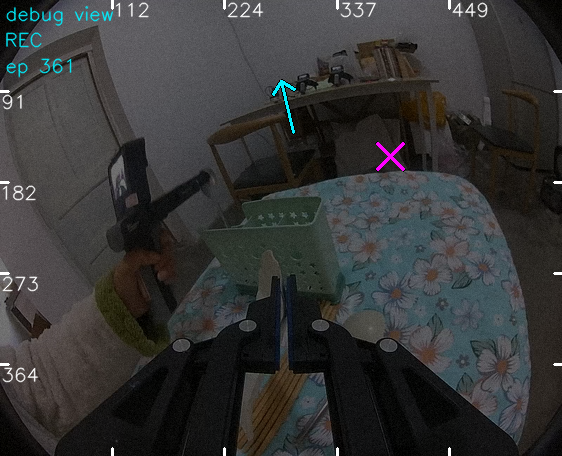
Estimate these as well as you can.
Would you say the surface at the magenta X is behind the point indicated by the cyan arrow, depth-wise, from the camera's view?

no

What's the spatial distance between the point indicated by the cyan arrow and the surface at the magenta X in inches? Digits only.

59.7

